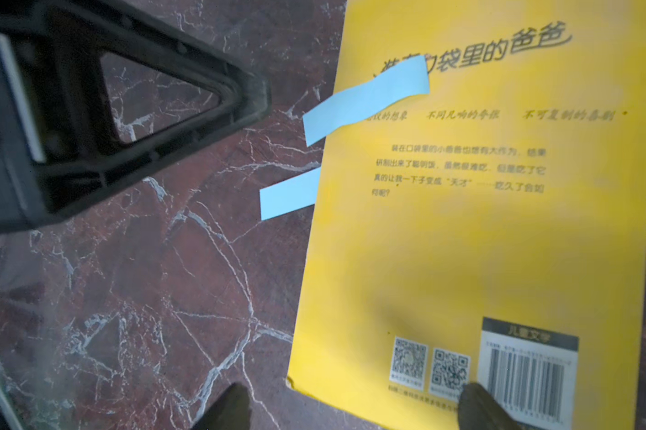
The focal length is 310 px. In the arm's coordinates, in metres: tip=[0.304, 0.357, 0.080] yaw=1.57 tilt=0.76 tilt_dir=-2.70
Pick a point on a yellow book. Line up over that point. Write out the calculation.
Yellow book: pixel (477, 245)
Spot straight below the gripper: (395, 365)
Error right in the picture: about 0.038 m
Error up in the picture: about 0.049 m
Picture right, in the arm's axes = (cos(yaw), sin(yaw)) = (cos(1.57), sin(1.57)) = (0.001, 1.000)
Picture up, in the arm's axes = (-sin(yaw), cos(yaw)) = (-1.000, 0.001)
Move = error right * picture right + error up * picture up = 0.038 * (0.001, 1.000) + 0.049 * (-1.000, 0.001) = (-0.049, 0.038) m
Target = tip + move = (0.304, 0.357) + (-0.049, 0.038) = (0.255, 0.395) m
Distance to move = sqrt((-0.049)^2 + 0.038^2) = 0.062 m
Already lined up (within 0.02 m)? 0.062 >= 0.02, so no
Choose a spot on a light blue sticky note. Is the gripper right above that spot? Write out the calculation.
Light blue sticky note: pixel (404, 80)
Spot straight below the gripper: (395, 365)
Error right in the picture: about 0.009 m
Error up in the picture: about 0.128 m
Picture right, in the arm's axes = (cos(yaw), sin(yaw)) = (cos(1.57), sin(1.57)) = (0.001, 1.000)
Picture up, in the arm's axes = (-sin(yaw), cos(yaw)) = (-1.000, 0.001)
Move = error right * picture right + error up * picture up = 0.009 * (0.001, 1.000) + 0.128 * (-1.000, 0.001) = (-0.128, 0.009) m
Target = tip + move = (0.304, 0.357) + (-0.128, 0.009) = (0.176, 0.366) m
Distance to move = sqrt((-0.128)^2 + 0.009^2) = 0.128 m
Lined up (within 0.02 m)? 0.128 >= 0.02, so no
